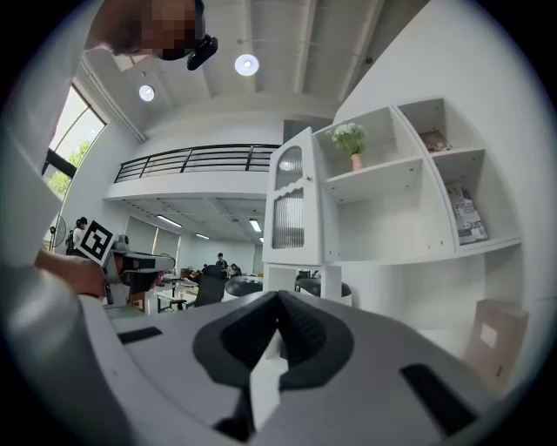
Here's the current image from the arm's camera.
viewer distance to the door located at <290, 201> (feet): 1.9
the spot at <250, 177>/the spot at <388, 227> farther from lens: spot at <250, 177>
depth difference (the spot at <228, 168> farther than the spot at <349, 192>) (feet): 6.4
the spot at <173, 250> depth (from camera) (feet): 16.4
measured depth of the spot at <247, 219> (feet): 11.8
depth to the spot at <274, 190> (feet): 2.1
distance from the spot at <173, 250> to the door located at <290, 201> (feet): 22.1
